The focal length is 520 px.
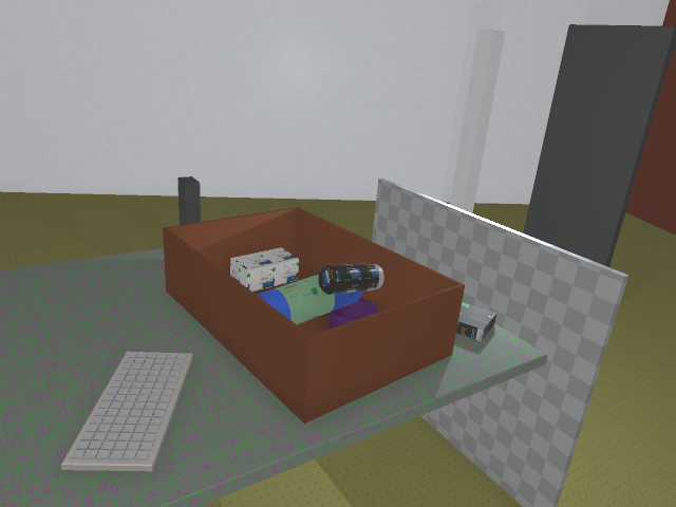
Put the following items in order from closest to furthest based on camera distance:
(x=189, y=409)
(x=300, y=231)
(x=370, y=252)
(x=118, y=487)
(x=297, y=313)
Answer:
(x=118, y=487) < (x=189, y=409) < (x=297, y=313) < (x=370, y=252) < (x=300, y=231)

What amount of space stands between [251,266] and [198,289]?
0.673ft

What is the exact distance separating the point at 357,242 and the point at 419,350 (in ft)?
1.184

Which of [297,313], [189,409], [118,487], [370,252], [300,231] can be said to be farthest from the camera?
[300,231]

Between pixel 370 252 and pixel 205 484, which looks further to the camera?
pixel 370 252

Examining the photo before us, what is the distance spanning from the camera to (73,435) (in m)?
0.833

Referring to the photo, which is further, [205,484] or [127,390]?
[127,390]

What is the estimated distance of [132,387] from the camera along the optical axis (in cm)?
93.0

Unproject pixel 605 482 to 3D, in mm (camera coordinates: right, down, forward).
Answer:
(881, 752, 1713)

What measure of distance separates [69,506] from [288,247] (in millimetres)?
915

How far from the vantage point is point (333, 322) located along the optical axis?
3.878ft

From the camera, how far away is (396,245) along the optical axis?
1.926 m

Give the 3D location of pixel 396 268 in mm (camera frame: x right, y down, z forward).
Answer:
(137, 36, 1220)

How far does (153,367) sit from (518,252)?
100.9 cm

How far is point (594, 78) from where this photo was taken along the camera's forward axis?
2.505 metres

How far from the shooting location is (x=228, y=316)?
1059 mm

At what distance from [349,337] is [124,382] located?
0.417m

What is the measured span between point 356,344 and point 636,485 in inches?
54.07

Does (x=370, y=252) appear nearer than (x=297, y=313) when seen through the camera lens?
No

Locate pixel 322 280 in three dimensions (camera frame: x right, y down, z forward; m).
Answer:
(-0.032, 0.056, 1.079)

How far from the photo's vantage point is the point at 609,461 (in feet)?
5.928

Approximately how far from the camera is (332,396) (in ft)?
3.031

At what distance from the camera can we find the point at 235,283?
3.314 ft
